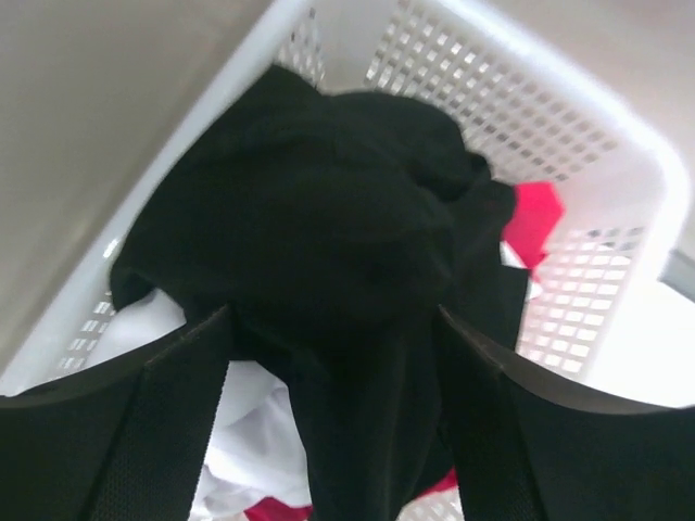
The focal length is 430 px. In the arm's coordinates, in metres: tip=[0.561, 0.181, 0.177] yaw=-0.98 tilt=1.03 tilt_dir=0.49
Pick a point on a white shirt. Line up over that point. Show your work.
White shirt: pixel (250, 423)
Where the gripper would land: (325, 313)
Error right in the picture ≈ -0.028 m
Error up in the picture ≈ -0.050 m
Picture right, in the arm's axes = (cos(yaw), sin(yaw)) = (cos(-0.98), sin(-0.98)) = (0.557, -0.830)
Picture up, in the arm's axes = (-sin(yaw), cos(yaw)) = (0.830, 0.557)
Move = error right × picture right + error up × picture up = -0.028 × (0.557, -0.830) + (-0.050) × (0.830, 0.557) = (-0.057, -0.005) m
Target = tip + move = (0.561, 0.181) + (-0.057, -0.005) = (0.504, 0.176) m
Distance to move = √((-0.057)² + (-0.005)²) = 0.057 m
Already lined up (within 0.02 m)? 0.057 ≥ 0.02, so no
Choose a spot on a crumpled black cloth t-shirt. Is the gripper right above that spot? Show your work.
Crumpled black cloth t-shirt: pixel (326, 195)
Where the gripper would land: (325, 313)
Error right in the picture ≈ 0.000 m
Error up in the picture ≈ 0.046 m
Picture right, in the arm's axes = (cos(yaw), sin(yaw)) = (cos(-0.98), sin(-0.98)) = (0.557, -0.830)
Picture up, in the arm's axes = (-sin(yaw), cos(yaw)) = (0.830, 0.557)
Move = error right × picture right + error up × picture up = 0.000 × (0.557, -0.830) + 0.046 × (0.830, 0.557) = (0.038, 0.026) m
Target = tip + move = (0.561, 0.181) + (0.038, 0.026) = (0.599, 0.207) m
Distance to move = √(0.038² + 0.026²) = 0.046 m
Lined up (within 0.02 m)? 0.046 ≥ 0.02, so no
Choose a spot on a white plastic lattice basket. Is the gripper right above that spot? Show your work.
White plastic lattice basket: pixel (565, 141)
Where the gripper would land: (325, 313)
Error right in the picture ≈ 0.163 m
Error up in the picture ≈ 0.114 m
Picture right, in the arm's axes = (cos(yaw), sin(yaw)) = (cos(-0.98), sin(-0.98)) = (0.557, -0.830)
Picture up, in the arm's axes = (-sin(yaw), cos(yaw)) = (0.830, 0.557)
Move = error right × picture right + error up × picture up = 0.163 × (0.557, -0.830) + 0.114 × (0.830, 0.557) = (0.185, -0.072) m
Target = tip + move = (0.561, 0.181) + (0.185, -0.072) = (0.746, 0.109) m
Distance to move = √(0.185² + (-0.072)²) = 0.199 m
Lined up (within 0.02 m)? 0.199 ≥ 0.02, so no
